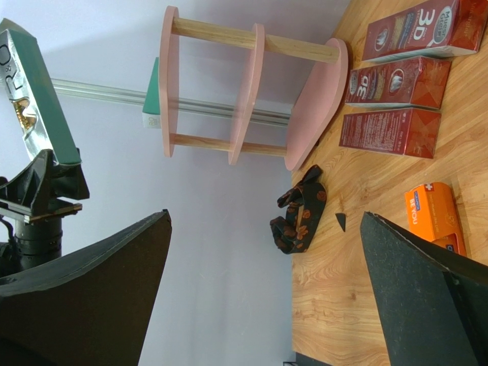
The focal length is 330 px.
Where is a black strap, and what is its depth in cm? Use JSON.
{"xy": [306, 192], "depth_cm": 70.1}
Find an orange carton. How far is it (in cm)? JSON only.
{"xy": [433, 217], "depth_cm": 33.6}
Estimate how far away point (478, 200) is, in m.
0.321
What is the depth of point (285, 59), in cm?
85.9
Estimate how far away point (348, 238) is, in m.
0.584
